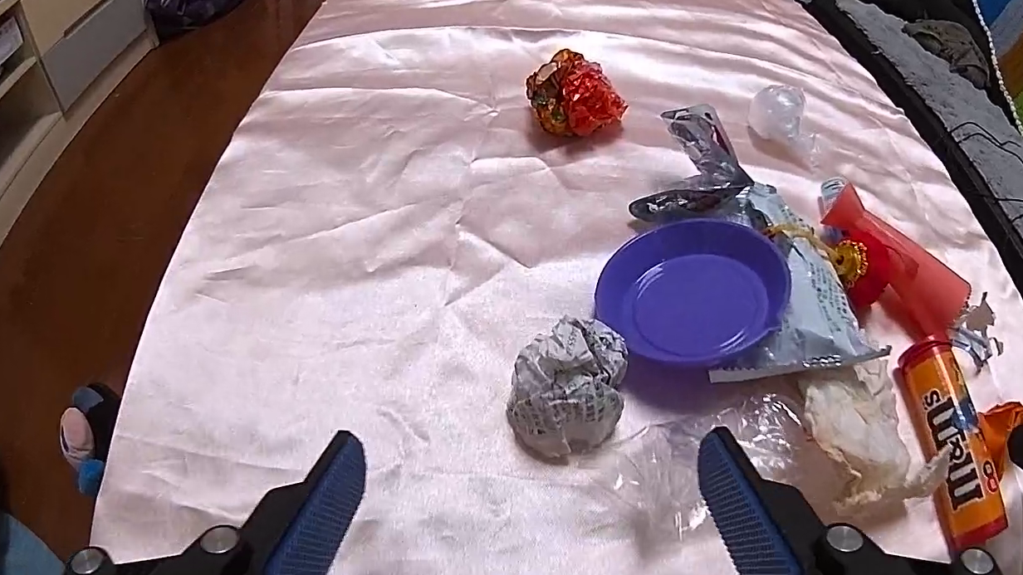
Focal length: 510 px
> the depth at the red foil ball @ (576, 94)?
I'd say 24.7 cm.
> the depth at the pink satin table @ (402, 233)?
I'd say 22.6 cm.
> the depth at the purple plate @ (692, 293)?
I'd say 19.9 cm.
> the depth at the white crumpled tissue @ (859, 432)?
I'd say 14.7 cm.
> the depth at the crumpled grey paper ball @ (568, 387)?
I'd say 15.5 cm.
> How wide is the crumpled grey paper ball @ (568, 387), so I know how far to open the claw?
3.6 cm or so.
